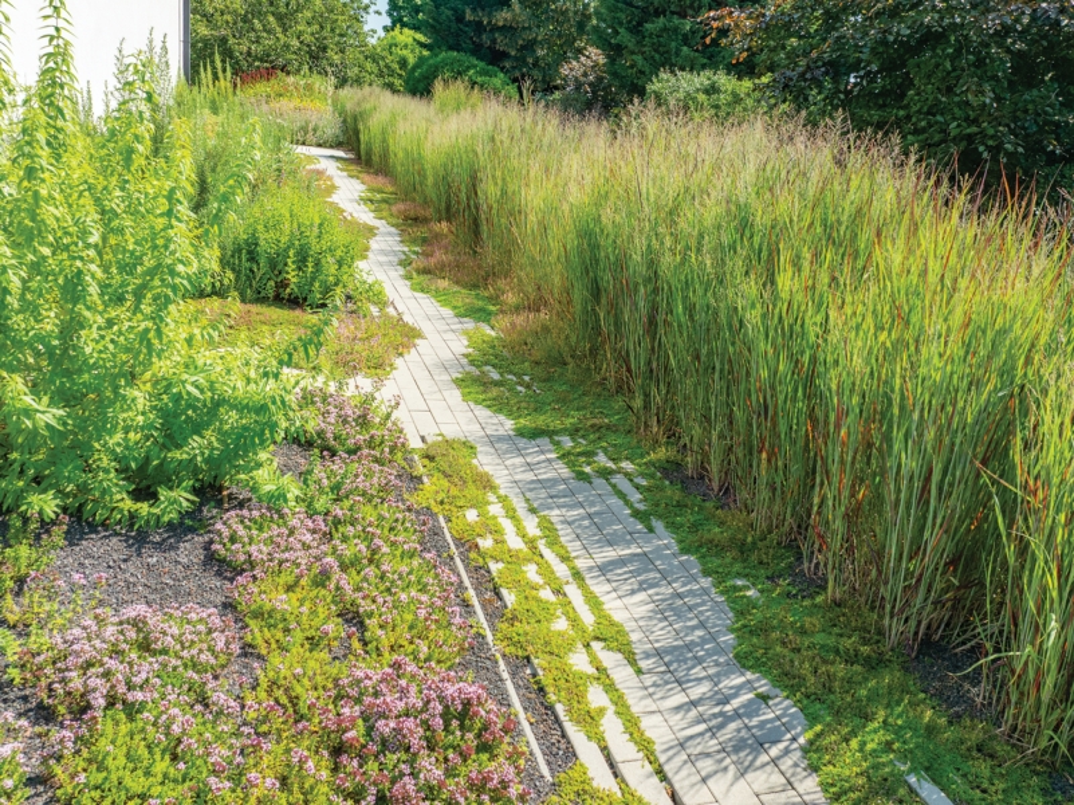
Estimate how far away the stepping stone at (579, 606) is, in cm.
439.1
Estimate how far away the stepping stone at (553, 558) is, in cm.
473.8
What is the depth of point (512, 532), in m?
4.992
